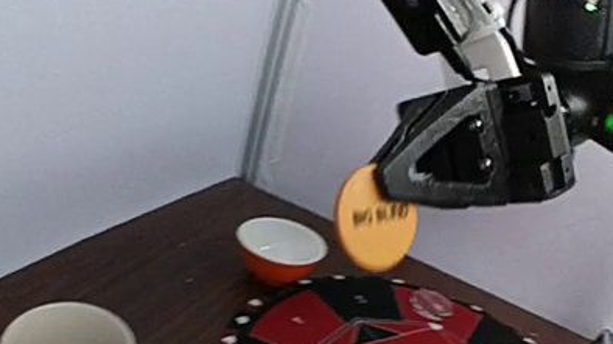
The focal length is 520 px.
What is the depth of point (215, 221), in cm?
79.7
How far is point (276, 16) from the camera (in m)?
0.872
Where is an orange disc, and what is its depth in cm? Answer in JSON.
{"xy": [377, 229], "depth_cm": 24.5}
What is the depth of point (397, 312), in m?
0.705
